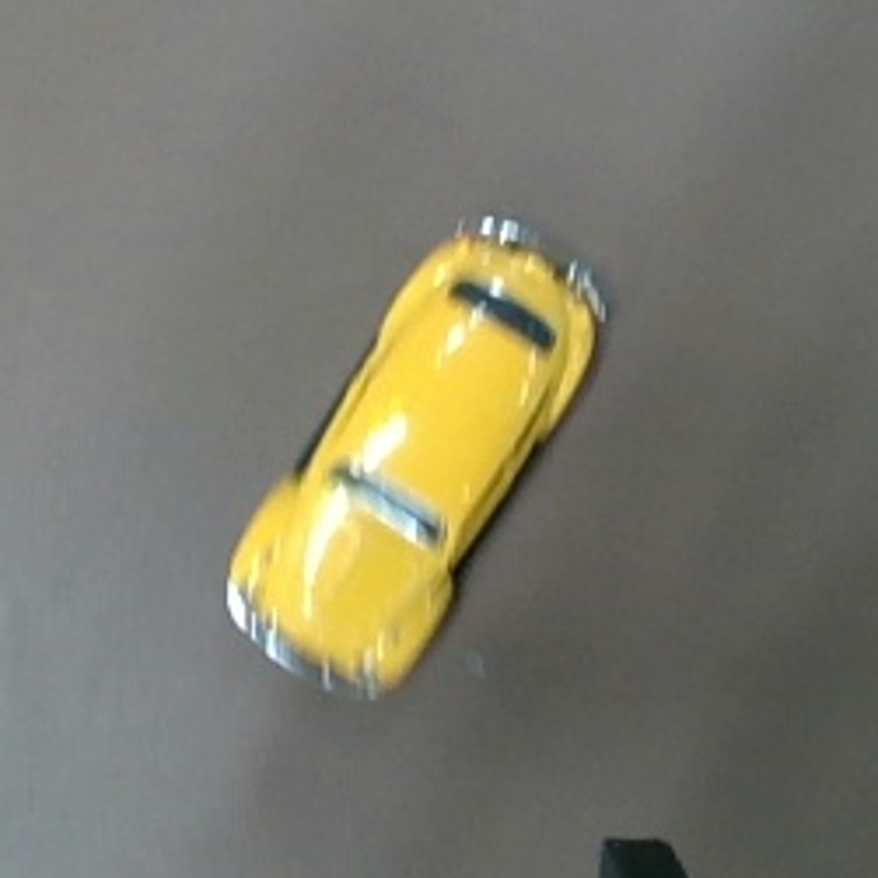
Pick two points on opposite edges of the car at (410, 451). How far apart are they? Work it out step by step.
True span: about 4.2 cm
Opposite edges: (335, 406), (500, 505)
Span in the image = sqrt((500 - 335)^2 + (505 - 406)^2) = 192 px
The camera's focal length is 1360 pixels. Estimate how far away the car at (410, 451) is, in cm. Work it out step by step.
Depth = focal length * true span / span in the image = 1360 * 4.2 / 192 = 29.8 cm
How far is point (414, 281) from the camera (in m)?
0.310
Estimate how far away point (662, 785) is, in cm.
31.2
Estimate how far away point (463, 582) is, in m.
0.321
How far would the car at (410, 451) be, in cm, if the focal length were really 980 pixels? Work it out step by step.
Depth = focal length * true span / span in the image = 980 * 4.2 / 192 = 21.4 cm
